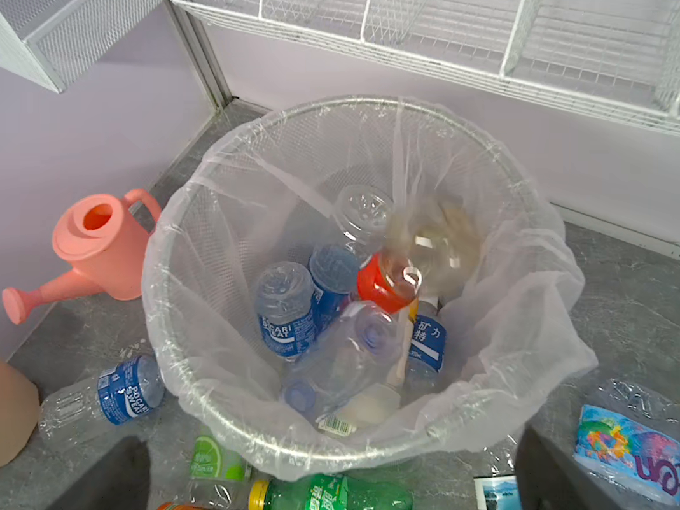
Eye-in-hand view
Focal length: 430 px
Input: Poking the colourful label at (640,456) so it drifts away from the blue-capped bottle at (284,281): left or right side, as the camera sees it?
Output: left
Input: Moving a pointer rightward across the image, is the colourful label at (640,456) reached after the blue-capped bottle at (284,281)?
Output: yes
